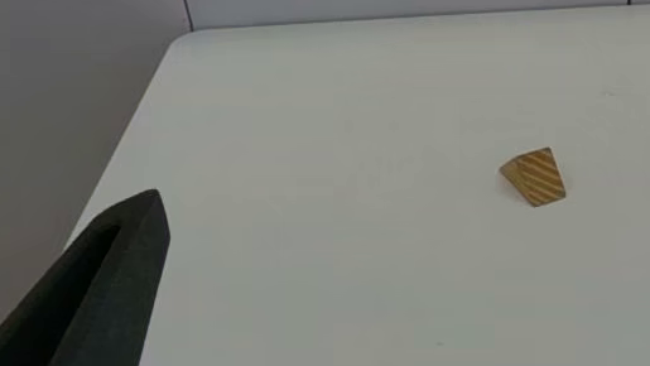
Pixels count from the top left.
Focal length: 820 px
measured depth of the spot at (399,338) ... 43.0 cm
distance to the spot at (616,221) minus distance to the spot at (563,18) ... -22.3 cm
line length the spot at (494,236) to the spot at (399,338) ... 9.8 cm
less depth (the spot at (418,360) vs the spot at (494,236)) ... The spot at (418,360)
